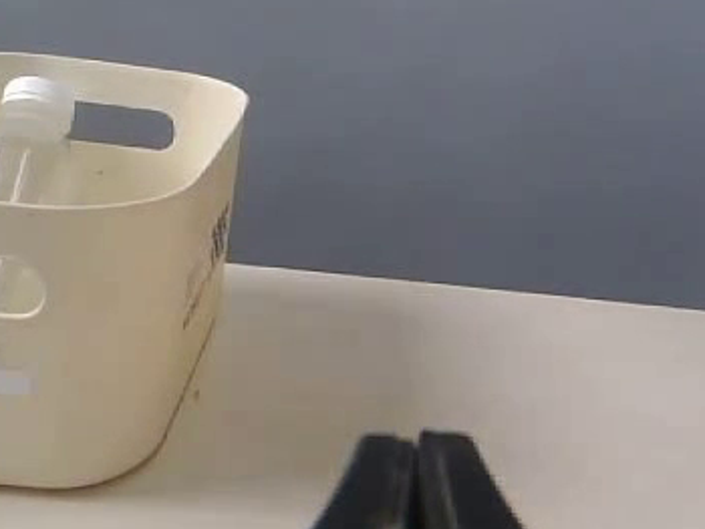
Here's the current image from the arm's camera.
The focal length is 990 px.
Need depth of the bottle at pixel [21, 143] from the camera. Estimated at 62.1 centimetres.
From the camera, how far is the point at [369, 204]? About 97.8 centimetres.
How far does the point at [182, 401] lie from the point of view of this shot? 54.6 centimetres from the camera.
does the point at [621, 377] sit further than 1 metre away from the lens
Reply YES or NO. NO.
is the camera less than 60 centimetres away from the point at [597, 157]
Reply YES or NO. NO.
